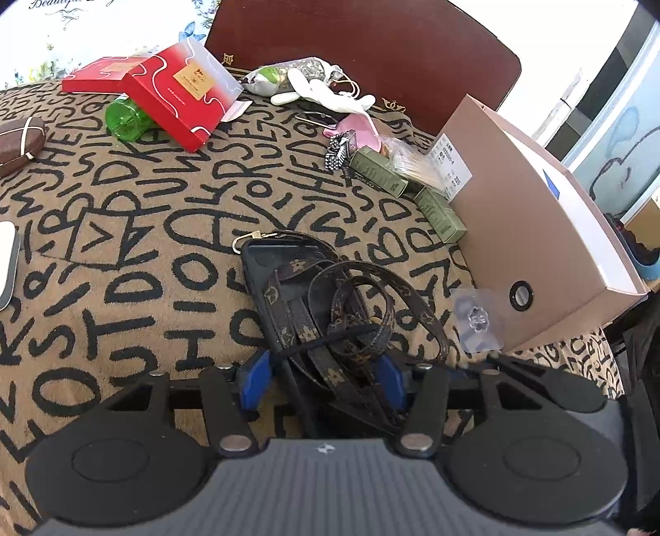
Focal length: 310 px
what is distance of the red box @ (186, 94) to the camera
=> about 8.6 inches
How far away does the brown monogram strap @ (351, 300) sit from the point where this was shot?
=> about 6.4 inches
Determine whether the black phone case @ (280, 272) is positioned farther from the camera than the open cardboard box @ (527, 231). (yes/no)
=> no
